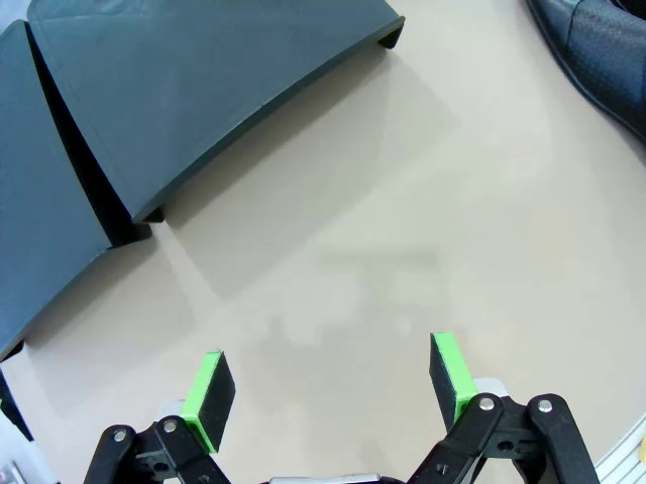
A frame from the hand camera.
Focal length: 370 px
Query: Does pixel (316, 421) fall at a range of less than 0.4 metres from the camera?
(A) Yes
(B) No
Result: A
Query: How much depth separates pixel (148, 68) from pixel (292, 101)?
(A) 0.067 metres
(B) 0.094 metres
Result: A
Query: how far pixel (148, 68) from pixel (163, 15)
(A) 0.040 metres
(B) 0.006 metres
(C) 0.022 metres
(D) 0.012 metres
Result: A
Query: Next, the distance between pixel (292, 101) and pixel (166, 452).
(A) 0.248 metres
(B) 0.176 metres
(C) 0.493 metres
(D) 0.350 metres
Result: A
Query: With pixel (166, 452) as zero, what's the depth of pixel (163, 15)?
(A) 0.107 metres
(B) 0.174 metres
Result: A
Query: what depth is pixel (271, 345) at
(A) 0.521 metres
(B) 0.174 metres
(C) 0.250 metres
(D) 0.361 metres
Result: C
